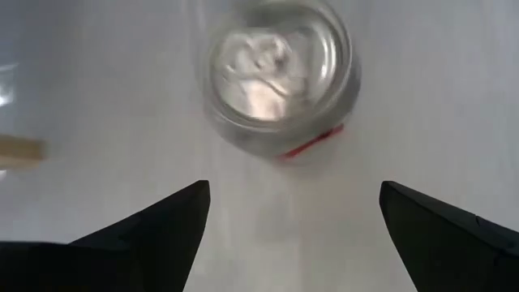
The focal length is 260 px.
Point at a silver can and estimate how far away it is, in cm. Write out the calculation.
Location: (281, 68)
Endpoints: (203, 78), (359, 78)
Size in the image = 359 - 203 = 156 px
True size ≈ 13.8 cm
Distance = focal length × true size / size in the image = 260 × 13.8 / 156 = 23.0 cm
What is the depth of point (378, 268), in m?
0.189
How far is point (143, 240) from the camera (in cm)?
6.3
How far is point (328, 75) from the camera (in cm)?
22.1
